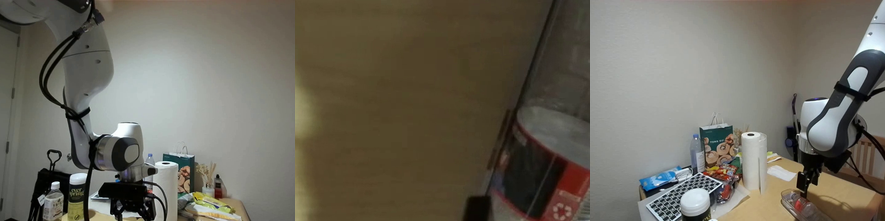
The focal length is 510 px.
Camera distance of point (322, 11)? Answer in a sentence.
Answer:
The distance from the camera to point (322, 11) is 29.6 cm.
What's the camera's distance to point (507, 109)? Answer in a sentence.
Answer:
In this image, the depth of point (507, 109) is roughly 29.0 cm.
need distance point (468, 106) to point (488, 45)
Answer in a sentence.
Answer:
The vector from point (468, 106) to point (488, 45) has a length of 3.7 cm.
